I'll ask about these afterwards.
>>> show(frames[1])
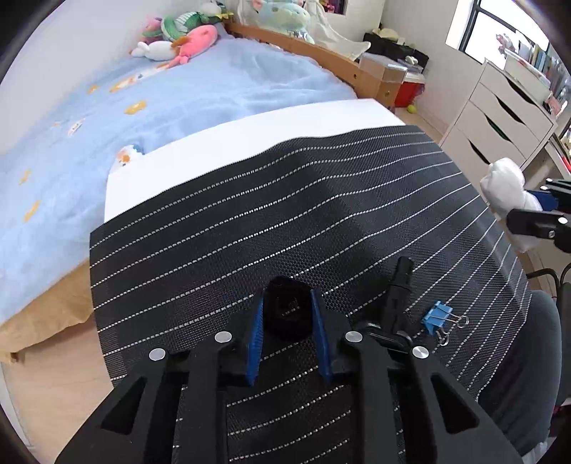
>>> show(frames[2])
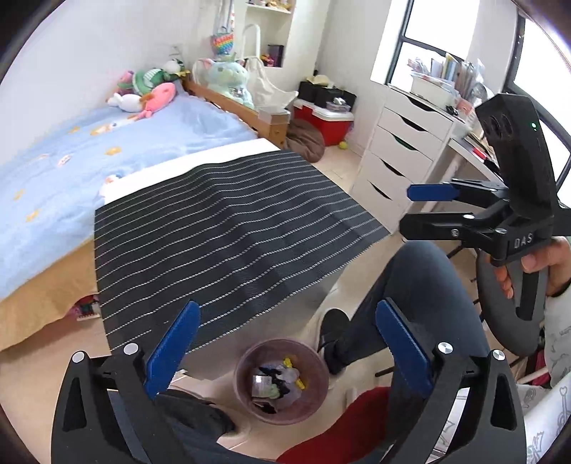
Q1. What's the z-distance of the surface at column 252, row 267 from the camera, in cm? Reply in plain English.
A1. Its depth is about 25.9 centimeters.

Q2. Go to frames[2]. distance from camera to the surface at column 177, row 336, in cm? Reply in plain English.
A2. Maybe 8.3 centimeters.

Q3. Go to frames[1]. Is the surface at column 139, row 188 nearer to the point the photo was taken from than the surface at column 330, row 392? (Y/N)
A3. N.

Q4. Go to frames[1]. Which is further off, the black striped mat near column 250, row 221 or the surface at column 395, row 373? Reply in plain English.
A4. The black striped mat near column 250, row 221 lies farther out.

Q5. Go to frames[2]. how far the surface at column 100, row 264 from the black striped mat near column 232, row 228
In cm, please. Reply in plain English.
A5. Around 20.3 centimeters, point to point.

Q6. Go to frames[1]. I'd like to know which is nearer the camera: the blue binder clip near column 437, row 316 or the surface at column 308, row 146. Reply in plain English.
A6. The blue binder clip near column 437, row 316, by the look of it.

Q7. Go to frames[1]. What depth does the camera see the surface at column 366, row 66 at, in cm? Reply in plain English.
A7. The surface at column 366, row 66 sits about 26.6 centimeters away.

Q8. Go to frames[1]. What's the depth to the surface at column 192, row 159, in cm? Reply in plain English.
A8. Estimated at 19.3 centimeters.

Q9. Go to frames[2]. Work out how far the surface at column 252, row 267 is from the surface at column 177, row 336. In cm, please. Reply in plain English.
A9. ~17.7 centimeters

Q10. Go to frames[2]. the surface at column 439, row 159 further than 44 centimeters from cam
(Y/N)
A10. Y.

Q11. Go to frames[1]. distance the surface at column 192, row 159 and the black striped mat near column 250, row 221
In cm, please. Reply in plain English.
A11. roughly 9.9 centimeters

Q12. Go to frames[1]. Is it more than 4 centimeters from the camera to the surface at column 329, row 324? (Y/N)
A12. Y.

